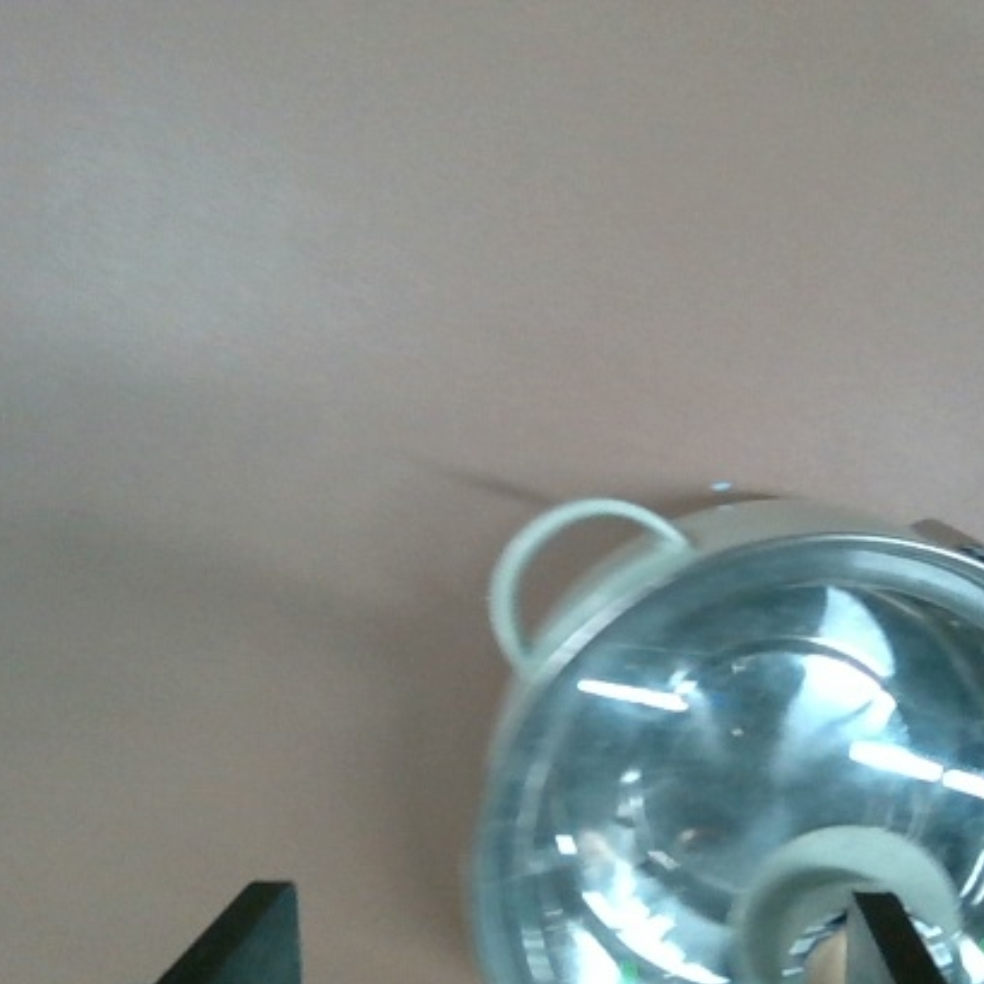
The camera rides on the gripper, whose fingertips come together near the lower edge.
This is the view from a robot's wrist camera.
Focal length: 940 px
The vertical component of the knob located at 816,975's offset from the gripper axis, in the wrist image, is 4.9 cm down.
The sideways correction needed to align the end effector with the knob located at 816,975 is 5.9 cm to the right.
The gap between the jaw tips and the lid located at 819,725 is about 26.3 cm.
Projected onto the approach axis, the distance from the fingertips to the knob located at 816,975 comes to 8.1 cm.
